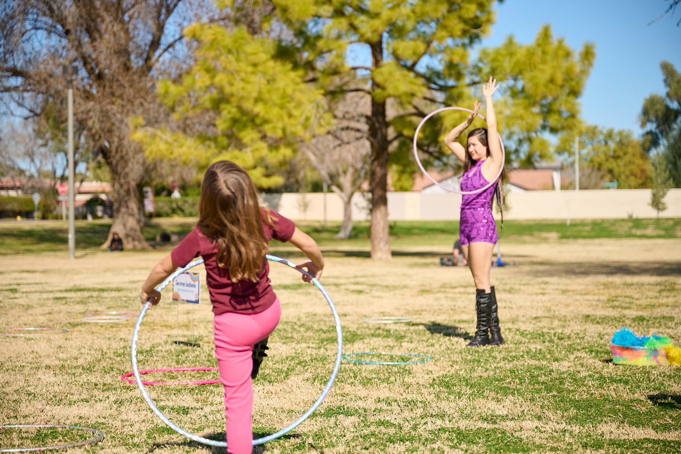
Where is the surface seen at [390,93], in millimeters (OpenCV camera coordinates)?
(1422, -3789, 17625)

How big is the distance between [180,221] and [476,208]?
4431cm

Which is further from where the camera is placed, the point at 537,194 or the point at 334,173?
the point at 537,194

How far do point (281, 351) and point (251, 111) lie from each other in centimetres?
1290

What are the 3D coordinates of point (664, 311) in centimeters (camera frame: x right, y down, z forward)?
(456, 119, 876)

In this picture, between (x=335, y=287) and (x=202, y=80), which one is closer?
(x=335, y=287)

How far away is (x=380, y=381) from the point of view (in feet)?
17.1

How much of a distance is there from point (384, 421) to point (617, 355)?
8.86 feet

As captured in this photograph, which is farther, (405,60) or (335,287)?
(405,60)

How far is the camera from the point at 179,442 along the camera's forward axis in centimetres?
385

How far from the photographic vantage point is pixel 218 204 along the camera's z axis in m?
3.07

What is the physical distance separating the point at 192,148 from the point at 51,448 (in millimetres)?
16195

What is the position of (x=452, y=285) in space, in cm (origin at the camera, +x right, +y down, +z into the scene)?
(228, 120, 1267)

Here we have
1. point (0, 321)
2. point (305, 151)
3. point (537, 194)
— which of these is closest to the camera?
point (0, 321)

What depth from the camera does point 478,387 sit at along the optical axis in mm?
5000

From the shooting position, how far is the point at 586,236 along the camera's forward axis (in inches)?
1387

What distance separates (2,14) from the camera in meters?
21.2

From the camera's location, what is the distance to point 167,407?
4496 millimetres

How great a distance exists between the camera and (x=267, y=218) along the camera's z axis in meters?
3.17

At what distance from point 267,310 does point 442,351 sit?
3.52 meters

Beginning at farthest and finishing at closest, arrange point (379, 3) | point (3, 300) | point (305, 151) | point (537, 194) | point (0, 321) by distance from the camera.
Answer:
point (537, 194), point (305, 151), point (379, 3), point (3, 300), point (0, 321)

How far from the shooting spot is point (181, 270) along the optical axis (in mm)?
3736

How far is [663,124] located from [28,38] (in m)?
54.1
